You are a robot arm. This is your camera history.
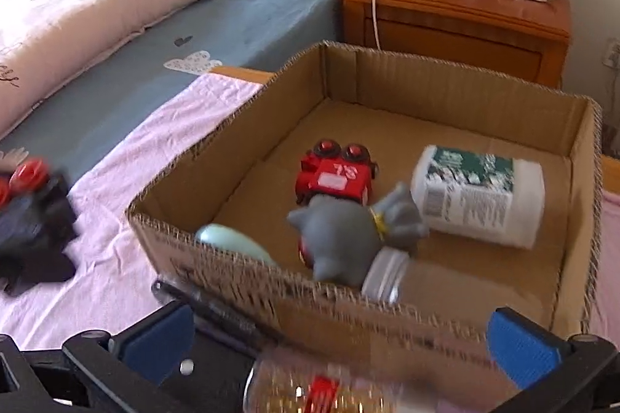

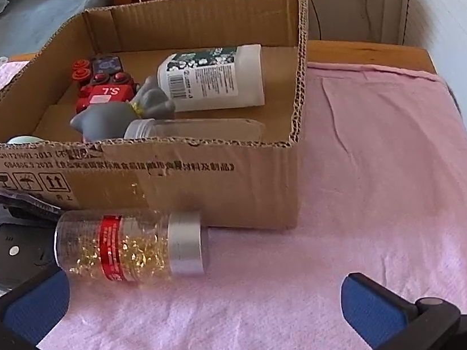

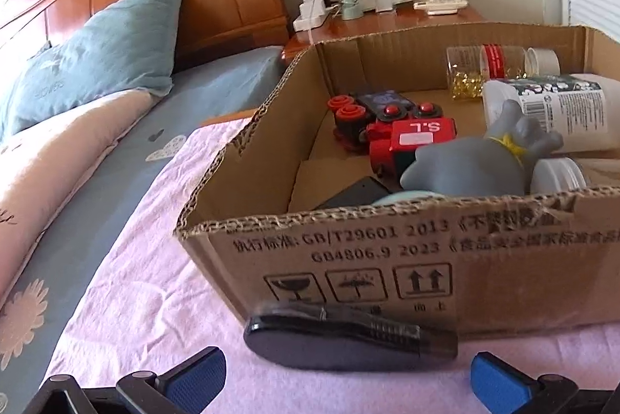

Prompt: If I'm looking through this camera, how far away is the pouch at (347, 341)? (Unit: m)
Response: 0.14 metres from the camera.

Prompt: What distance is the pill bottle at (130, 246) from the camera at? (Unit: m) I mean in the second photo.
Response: Around 0.24 metres.

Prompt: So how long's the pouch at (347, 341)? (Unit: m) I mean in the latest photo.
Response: Approximately 0.08 metres.

